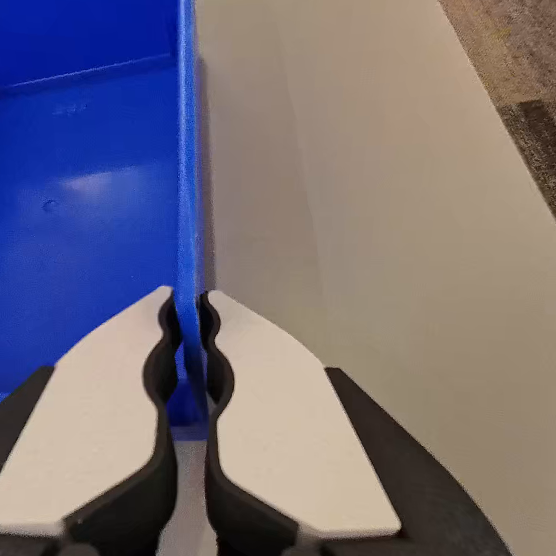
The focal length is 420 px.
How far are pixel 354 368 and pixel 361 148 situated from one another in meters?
0.132

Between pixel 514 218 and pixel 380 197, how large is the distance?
6.0cm

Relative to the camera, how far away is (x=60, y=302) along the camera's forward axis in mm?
208

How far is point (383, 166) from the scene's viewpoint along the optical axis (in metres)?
0.254

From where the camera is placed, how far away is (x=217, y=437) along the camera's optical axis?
0.240 ft

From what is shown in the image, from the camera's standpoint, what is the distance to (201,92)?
0.974 feet

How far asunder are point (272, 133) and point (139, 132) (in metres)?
0.085

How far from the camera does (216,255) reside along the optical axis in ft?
0.737

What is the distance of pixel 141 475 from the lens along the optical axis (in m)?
0.063

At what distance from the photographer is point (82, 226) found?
236 millimetres

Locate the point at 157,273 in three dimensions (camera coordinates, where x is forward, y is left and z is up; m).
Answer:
(0.218, 0.065, 0.002)

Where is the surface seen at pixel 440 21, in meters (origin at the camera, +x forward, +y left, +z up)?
(0.318, -0.097, 0.159)

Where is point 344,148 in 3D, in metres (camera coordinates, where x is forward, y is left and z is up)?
(0.263, -0.033, 0.071)

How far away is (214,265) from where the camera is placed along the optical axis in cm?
22.1

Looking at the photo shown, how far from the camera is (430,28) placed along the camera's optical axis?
1.032ft

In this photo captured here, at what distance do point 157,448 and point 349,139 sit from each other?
0.760 feet
